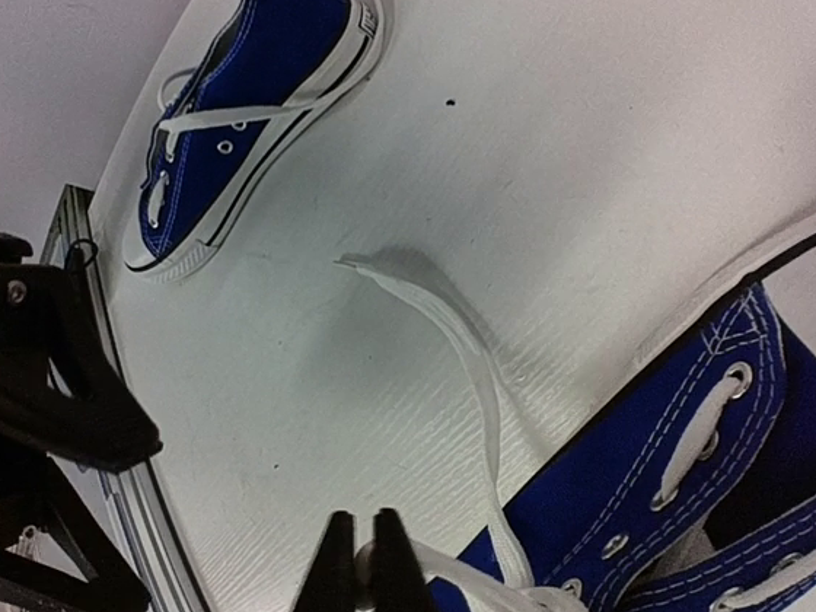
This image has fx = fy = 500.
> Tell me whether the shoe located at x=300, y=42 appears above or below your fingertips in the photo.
above
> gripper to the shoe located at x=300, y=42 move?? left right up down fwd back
35 millimeters to the left / 87 millimeters up / 200 millimeters forward
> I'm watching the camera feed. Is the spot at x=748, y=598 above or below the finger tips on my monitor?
below
